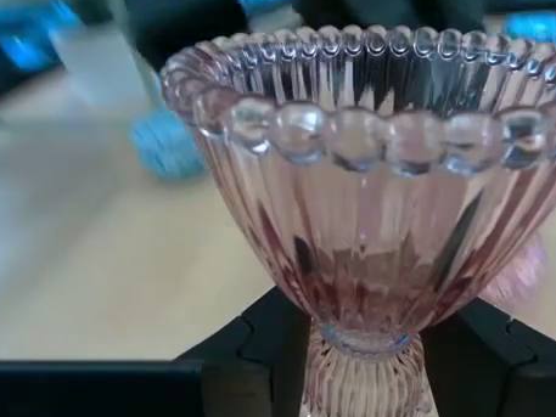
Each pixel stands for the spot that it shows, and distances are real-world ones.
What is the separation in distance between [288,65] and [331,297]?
0.228 feet

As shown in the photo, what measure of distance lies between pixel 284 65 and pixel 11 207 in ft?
0.98

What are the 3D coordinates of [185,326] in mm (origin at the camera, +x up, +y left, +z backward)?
(-58, 45, -198)

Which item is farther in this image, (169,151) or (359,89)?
(169,151)

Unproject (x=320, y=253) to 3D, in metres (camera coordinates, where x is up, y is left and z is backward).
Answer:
(-0.007, -0.007, -0.063)

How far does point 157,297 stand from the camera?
217mm

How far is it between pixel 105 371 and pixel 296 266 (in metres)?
0.04

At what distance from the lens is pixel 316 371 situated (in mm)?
94

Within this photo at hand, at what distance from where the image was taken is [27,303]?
0.23m

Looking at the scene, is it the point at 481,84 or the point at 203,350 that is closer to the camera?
the point at 203,350

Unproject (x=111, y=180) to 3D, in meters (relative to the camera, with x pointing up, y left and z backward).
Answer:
(0.022, 0.131, -0.331)

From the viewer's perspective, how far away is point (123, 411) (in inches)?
1.49

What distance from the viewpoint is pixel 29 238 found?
0.938 feet

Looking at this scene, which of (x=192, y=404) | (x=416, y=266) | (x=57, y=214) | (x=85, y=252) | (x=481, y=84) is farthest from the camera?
(x=57, y=214)

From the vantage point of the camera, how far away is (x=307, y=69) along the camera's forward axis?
0.370ft

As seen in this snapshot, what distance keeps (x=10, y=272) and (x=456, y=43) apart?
275mm

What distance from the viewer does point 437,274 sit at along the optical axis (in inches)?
2.39

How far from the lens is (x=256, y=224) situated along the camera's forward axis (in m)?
0.07

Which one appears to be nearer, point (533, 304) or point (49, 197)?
point (533, 304)

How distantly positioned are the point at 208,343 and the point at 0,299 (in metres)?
0.23

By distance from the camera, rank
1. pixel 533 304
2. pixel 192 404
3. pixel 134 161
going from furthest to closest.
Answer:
pixel 134 161, pixel 533 304, pixel 192 404

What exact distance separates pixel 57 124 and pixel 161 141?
0.761ft

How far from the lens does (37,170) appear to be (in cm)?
36.9
